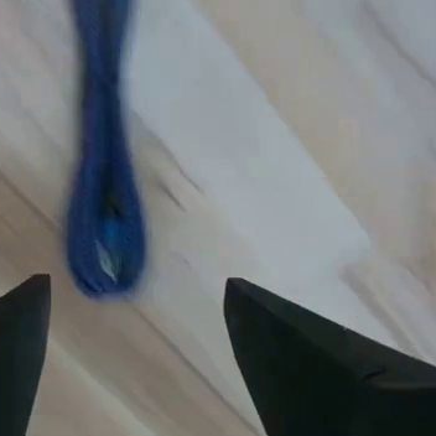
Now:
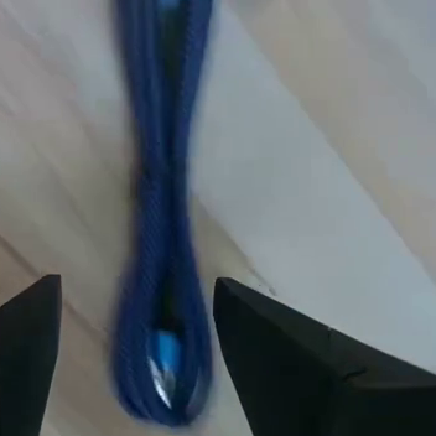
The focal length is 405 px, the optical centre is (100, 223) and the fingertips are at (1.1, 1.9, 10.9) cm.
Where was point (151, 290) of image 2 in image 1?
[94, 183]
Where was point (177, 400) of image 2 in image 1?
[121, 277]
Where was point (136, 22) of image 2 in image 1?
out of view
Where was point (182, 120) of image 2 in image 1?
[116, 36]
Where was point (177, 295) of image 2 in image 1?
[116, 188]
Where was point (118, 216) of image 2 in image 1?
[67, 123]
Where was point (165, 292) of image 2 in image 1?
[106, 186]
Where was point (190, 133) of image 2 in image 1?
[124, 47]
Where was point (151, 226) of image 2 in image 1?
[92, 128]
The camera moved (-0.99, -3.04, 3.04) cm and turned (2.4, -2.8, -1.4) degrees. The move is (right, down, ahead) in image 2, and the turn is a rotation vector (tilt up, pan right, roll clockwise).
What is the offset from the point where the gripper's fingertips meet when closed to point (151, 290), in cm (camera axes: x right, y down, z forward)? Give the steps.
Match in image 1: (94, 183)
Lens distortion: small
Without the rotation = (94, 183) rotated by (-2.4, 2.8, 1.4) degrees = (115, 200)
Disparity in y = 200 − 290 = -90 px
Pixels from centre = 200 − 223 = -23 px
Depth = (focal length × move down − pixels from centre × move ahead) ÷ disparity = (405 × (-3.04) − (-23) × 3.04) ÷ (-90) = (-1231.2 − (-69.92)) ÷ (-90) = -1161.28 ÷ (-90) = 12.9 cm
Right of the camera = (x − centre x) × depth ÷ focal length = (151 − 100) × 12.9 ÷ 405 = 1.6 cm
Down from the camera = (y − centre y) × depth ÷ focal length = (290 − 223) × 12.9 ÷ 405 = 2.1 cm
From the fingertips = (right, down, depth) − fingertips = (1.6, 2.1, 12.9) − (1.1, 1.9, 10.9) = (0.5, 0.2, 2.0) cm
Would closing now pinch that exact spot? no
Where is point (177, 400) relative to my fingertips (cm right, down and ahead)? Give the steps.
Match in image 1: (121, 277)
Lens distortion: small
Without the rotation = (121, 277) rotated by (-2.4, 2.8, 1.4) degrees = (140, 295)
Disparity in y = 295 − 400 = -105 px
Pixels from centre = 295 − 223 = 72 px
Depth = (focal length × move down − pixels from centre × move ahead) ÷ disparity = (405 × (-3.04) − 72 × 3.04) ÷ (-105) = (-1231.2 − 218.88) ÷ (-105) = -1450.08 ÷ (-105) = 13.8 cm
Right of the camera = (x − centre x) × depth ÷ focal length = (177 − 100) × 13.8 ÷ 405 = 2.6 cm
Down from the camera = (y − centre y) × depth ÷ focal length = (400 − 223) × 13.8 ÷ 405 = 6.0 cm
From the fingertips = (right, down, depth) − fingertips = (2.6, 6.0, 13.8) − (1.1, 1.9, 10.9) = (1.5, 4.1, 2.9) cm
Would closing now pinch that exact spot? no
